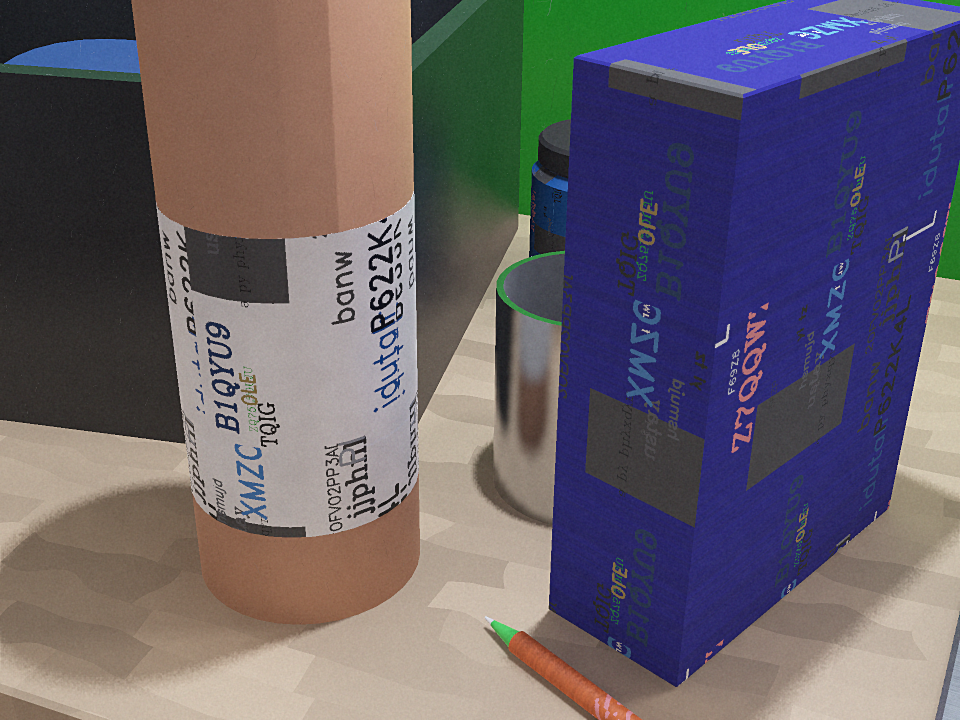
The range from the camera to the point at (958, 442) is 571mm.
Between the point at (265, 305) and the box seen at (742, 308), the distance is 150mm.
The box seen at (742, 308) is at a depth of 365mm.
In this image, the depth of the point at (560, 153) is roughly 626mm.
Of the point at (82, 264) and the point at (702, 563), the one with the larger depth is the point at (82, 264).
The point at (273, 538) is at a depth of 434mm.
